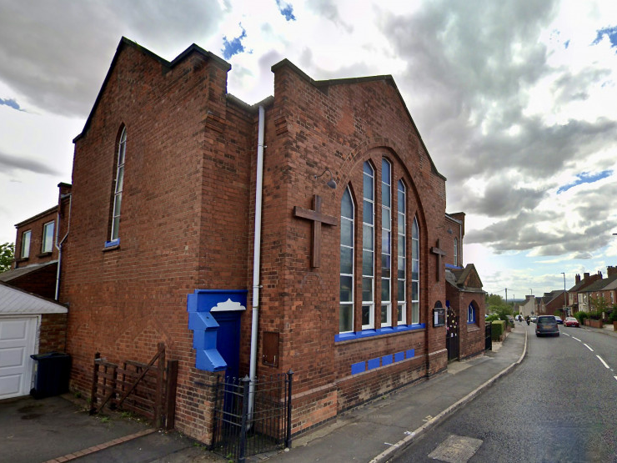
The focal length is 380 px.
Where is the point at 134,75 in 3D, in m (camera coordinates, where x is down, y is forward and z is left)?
(-3.91, 9.73, 4.33)

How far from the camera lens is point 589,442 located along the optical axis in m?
6.41

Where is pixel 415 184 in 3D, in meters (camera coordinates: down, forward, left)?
(-1.51, 11.93, -3.48)

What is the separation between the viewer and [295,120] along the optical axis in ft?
24.7

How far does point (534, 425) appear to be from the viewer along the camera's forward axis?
24.3 ft

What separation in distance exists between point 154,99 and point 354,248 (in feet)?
18.9

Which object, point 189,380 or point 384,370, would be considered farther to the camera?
point 384,370

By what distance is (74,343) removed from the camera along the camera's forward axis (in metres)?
10.2

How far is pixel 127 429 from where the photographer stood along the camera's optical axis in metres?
7.23

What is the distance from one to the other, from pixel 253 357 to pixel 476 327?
570 inches

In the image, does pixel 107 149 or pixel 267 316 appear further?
pixel 107 149

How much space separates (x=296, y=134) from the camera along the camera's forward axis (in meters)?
7.49

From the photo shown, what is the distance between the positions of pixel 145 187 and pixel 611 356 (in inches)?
818

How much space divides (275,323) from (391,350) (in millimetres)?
4495

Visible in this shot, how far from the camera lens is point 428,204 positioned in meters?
12.7

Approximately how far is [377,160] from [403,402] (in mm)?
6309

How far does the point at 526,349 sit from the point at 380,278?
1527 cm

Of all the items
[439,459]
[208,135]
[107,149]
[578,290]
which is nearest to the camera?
[439,459]

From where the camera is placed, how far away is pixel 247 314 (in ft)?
24.4

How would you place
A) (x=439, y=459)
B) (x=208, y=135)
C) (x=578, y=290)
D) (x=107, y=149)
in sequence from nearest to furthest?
(x=439, y=459) → (x=208, y=135) → (x=107, y=149) → (x=578, y=290)

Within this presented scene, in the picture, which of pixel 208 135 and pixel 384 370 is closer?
pixel 208 135

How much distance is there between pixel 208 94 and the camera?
7.20m

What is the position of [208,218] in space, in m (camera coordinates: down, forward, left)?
(-0.25, 7.06, 1.82)
